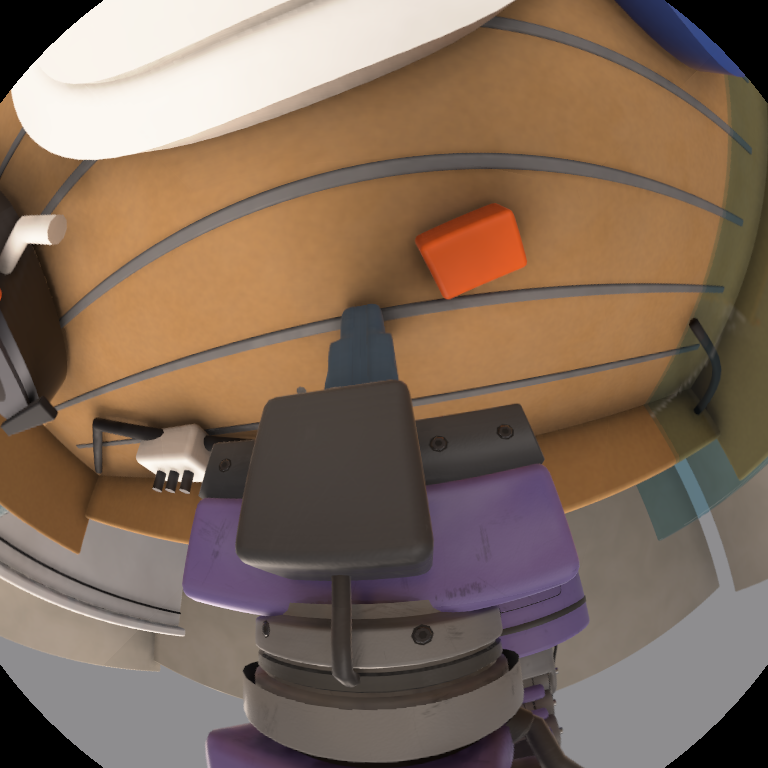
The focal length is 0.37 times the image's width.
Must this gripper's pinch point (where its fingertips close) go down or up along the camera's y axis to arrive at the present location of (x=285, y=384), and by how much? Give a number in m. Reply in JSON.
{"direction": "down", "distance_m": 0.032}

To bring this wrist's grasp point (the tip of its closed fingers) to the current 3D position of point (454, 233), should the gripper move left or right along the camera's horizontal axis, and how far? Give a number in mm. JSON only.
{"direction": "right", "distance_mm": 39}

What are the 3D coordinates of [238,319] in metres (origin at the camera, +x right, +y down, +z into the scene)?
(-0.083, -0.037, 0.146)

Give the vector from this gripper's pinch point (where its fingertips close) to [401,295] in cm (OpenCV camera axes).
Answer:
(1.9, -1.5, -1.0)

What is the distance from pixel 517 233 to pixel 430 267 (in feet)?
0.139

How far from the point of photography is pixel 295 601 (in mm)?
45

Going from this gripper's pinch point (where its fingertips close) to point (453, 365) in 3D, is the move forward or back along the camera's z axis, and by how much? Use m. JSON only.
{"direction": "forward", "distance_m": 0.027}

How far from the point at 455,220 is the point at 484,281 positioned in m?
0.031

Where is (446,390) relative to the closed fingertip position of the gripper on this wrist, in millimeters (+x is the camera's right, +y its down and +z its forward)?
(54, 36, 43)

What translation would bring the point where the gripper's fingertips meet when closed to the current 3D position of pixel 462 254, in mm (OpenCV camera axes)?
(44, -24, -45)

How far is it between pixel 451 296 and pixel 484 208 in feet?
0.148

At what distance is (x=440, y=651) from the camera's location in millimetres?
34

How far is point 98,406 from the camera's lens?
187mm

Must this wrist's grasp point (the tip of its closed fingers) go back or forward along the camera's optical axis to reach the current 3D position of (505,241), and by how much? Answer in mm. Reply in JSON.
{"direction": "back", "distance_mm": 50}

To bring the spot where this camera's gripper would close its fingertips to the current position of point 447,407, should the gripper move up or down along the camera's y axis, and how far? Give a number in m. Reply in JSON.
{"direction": "down", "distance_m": 0.049}

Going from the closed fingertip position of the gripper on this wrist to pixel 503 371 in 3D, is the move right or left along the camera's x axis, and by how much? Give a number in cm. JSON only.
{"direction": "right", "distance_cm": 9.4}

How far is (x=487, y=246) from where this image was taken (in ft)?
0.352

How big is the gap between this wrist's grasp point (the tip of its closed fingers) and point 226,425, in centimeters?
14.9

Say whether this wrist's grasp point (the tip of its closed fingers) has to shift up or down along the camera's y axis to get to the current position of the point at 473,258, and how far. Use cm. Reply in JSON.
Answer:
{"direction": "up", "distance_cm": 2.3}

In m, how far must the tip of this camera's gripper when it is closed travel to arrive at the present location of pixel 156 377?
0.165
